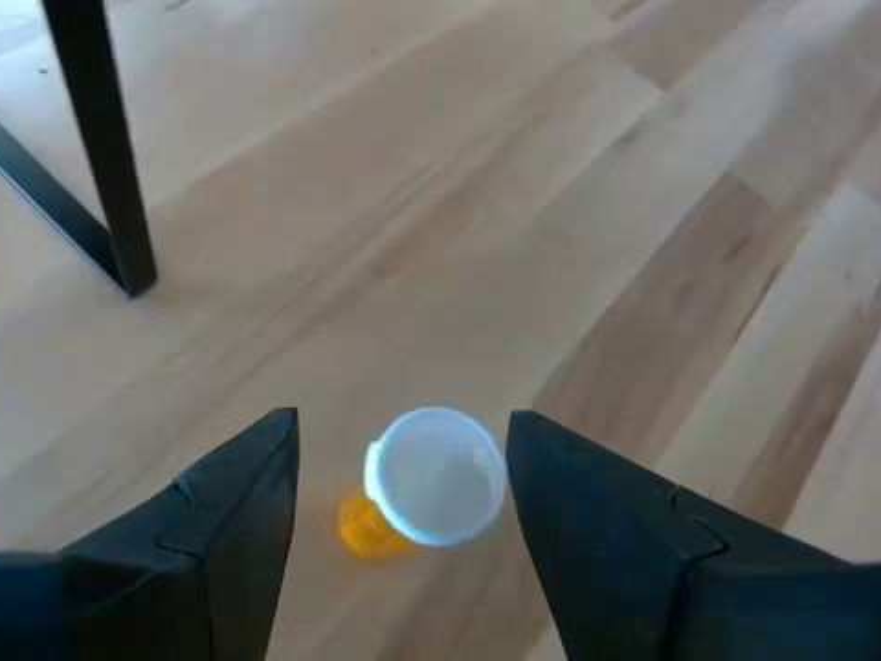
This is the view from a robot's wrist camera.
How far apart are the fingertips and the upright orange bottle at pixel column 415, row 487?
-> 1.0 centimetres.
